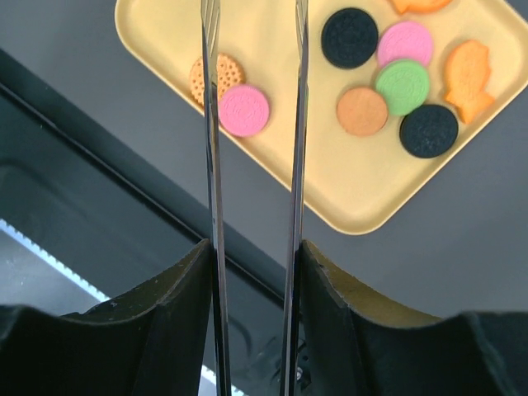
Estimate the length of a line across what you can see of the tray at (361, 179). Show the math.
True size ≈ 15.2 cm
Opposite edges: (308, 117), (493, 117)
Size in the image = 493 - 308 = 185 px
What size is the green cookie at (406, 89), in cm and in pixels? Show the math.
True size ≈ 4.3 cm
Opposite edges: (391, 64), (417, 108)
Size in the image = sqrt((417 - 391)^2 + (108 - 64)^2) = 51 px
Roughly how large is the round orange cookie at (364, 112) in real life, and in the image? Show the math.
True size ≈ 4.2 cm
Opposite edges: (337, 112), (388, 112)
Size in the image = 388 - 337 = 51 px
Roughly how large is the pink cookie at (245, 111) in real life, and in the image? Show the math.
True size ≈ 4.4 cm
Opposite edges: (225, 92), (262, 128)
Size in the image = sqrt((262 - 225)^2 + (128 - 92)^2) = 52 px
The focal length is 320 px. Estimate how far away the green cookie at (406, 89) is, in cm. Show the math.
Depth = focal length * true size / size in the image = 320 * 4.3 / 51 = 27.0 cm
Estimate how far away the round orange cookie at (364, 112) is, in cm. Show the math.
Depth = focal length * true size / size in the image = 320 * 4.2 / 51 = 26.4 cm
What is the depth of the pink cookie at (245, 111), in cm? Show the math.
Depth = focal length * true size / size in the image = 320 * 4.4 / 52 = 27.1 cm
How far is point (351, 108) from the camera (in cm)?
27.6
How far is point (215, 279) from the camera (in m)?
0.132
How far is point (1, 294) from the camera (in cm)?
37.6
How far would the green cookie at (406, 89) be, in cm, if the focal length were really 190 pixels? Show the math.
Depth = focal length * true size / size in the image = 190 * 4.3 / 51 = 16.0 cm
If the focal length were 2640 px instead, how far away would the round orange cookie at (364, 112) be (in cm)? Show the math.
Depth = focal length * true size / size in the image = 2640 * 4.2 / 51 = 217.4 cm
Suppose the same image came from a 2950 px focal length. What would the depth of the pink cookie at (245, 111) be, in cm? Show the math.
Depth = focal length * true size / size in the image = 2950 * 4.4 / 52 = 249.6 cm
